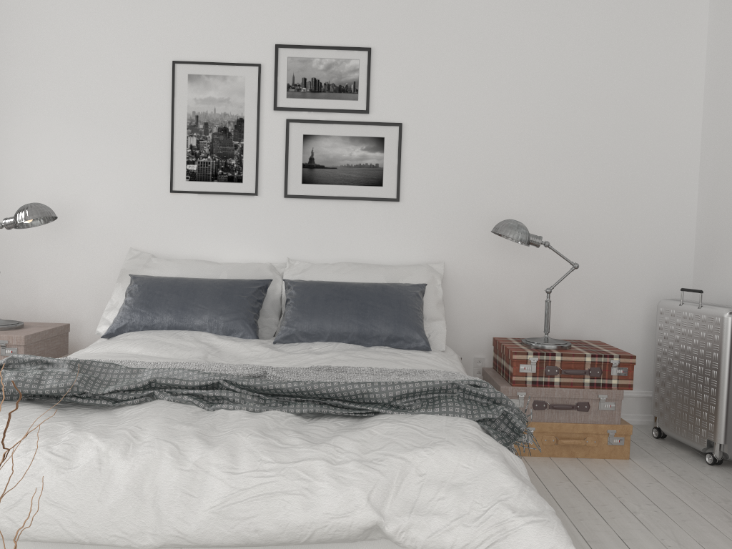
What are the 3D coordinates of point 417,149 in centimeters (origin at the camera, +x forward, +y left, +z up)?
(396, -32, 78)

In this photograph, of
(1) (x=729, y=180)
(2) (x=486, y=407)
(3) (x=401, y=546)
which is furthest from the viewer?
(1) (x=729, y=180)

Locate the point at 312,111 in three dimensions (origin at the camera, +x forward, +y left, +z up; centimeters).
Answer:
(394, 34, 101)

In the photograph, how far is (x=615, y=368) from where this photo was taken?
3.31 meters

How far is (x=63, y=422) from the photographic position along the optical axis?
6.30 ft

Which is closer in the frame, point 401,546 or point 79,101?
point 401,546

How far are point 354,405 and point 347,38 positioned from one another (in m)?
2.62

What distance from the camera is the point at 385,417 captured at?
6.71ft

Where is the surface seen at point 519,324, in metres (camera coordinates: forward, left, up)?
(4.02, -0.97, -0.32)

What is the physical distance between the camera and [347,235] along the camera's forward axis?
3983 millimetres

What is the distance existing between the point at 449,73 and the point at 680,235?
5.83ft

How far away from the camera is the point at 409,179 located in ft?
13.0

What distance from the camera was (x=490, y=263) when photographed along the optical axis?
13.1ft

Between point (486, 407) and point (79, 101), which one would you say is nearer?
point (486, 407)

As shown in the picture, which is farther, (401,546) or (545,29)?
(545,29)

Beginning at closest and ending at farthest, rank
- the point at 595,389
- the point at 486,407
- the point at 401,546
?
1. the point at 401,546
2. the point at 486,407
3. the point at 595,389

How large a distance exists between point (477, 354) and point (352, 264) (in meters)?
1.00

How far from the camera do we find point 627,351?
403 centimetres

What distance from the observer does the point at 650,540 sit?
7.89ft

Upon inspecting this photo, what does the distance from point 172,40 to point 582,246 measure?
2858 mm

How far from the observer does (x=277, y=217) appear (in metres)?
3.98

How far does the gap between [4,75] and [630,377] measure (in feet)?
13.4

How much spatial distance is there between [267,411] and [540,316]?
95.0 inches
